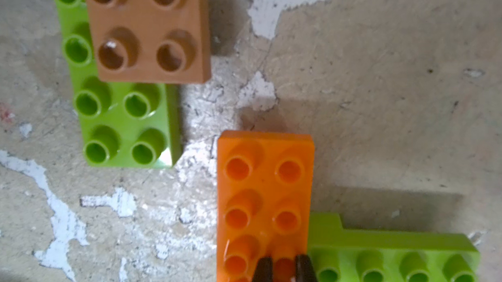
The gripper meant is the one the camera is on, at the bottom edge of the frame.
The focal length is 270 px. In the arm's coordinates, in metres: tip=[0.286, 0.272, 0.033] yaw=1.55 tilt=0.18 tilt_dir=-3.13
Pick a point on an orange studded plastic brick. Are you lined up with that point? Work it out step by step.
Orange studded plastic brick: at (262, 177)
Spot straight below the gripper: (282, 224)
Error right in the picture ≈ -0.006 m
Error up in the picture ≈ 0.034 m
Picture right, in the arm's axes = (cos(yaw), sin(yaw)) = (cos(1.55), sin(1.55)) = (0.021, 1.000)
Picture up, in the arm's axes = (-sin(yaw), cos(yaw)) = (-1.000, 0.021)
Move = error right * picture right + error up * picture up = -0.006 * (0.021, 1.000) + 0.034 * (-1.000, 0.021) = (-0.034, -0.005) m
Target = tip + move = (0.286, 0.272) + (-0.034, -0.005) = (0.252, 0.267) m
Length of the move = sqrt((-0.034)^2 + (-0.005)^2) = 0.034 m
Lined up (within 0.02 m)? 0.034 >= 0.02, so no
